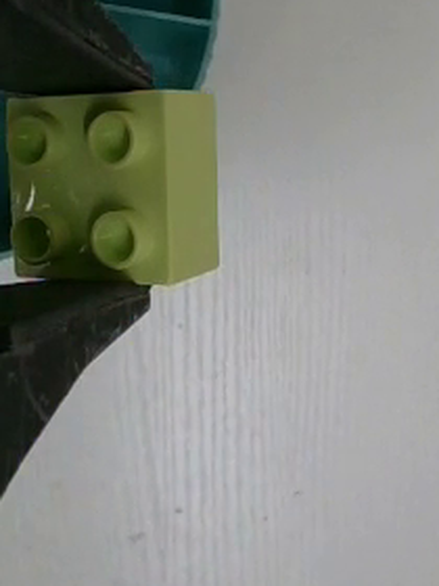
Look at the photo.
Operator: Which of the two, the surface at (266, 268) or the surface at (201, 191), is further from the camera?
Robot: The surface at (266, 268).
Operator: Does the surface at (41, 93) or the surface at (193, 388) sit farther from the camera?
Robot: The surface at (193, 388).
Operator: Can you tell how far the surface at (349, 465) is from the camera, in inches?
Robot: 13.4 inches.
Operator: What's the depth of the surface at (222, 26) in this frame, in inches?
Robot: 12.0 inches.
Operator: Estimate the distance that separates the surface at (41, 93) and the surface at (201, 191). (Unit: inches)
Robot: 1.3 inches.
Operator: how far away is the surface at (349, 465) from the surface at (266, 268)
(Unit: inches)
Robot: 3.5 inches.
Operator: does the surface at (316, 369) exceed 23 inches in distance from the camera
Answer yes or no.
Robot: No.
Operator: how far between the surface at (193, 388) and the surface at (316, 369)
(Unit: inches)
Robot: 2.0 inches.
